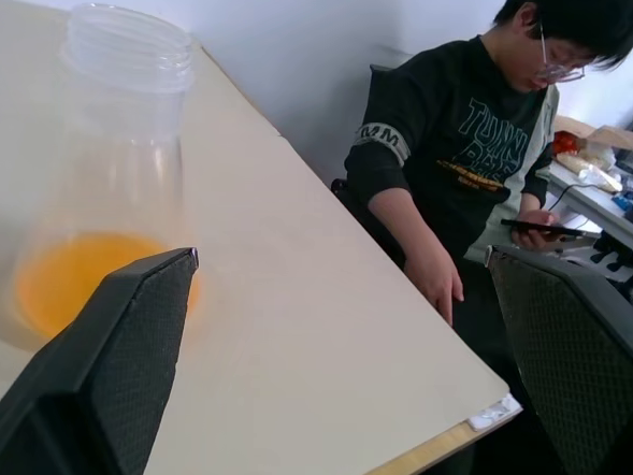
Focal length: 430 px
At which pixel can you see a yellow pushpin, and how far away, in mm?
The camera can't see the yellow pushpin from here.
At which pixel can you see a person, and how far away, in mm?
column 462, row 126, 872 mm
